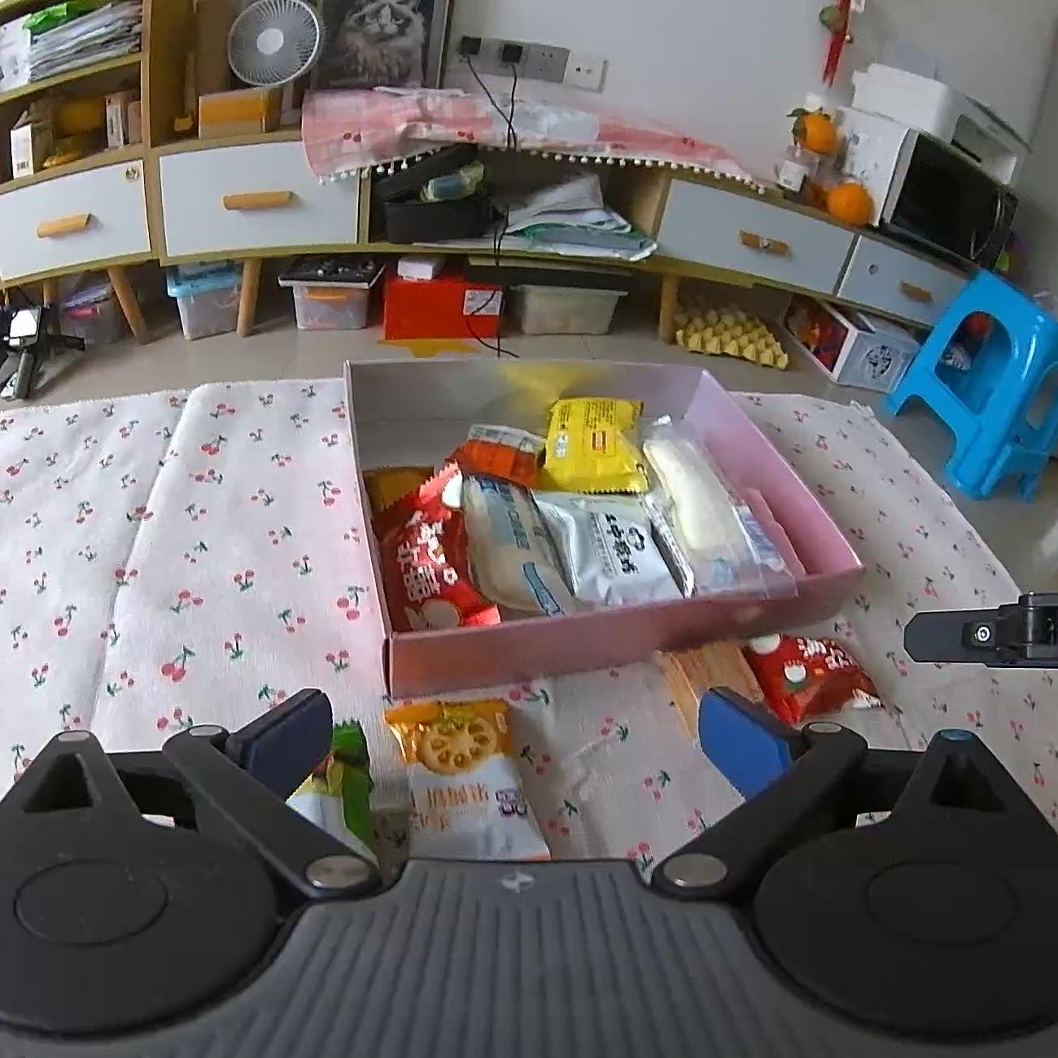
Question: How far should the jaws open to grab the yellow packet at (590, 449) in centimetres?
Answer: 5.3

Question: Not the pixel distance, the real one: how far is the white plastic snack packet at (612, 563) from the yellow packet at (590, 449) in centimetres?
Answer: 7.8

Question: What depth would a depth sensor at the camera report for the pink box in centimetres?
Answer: 36.2

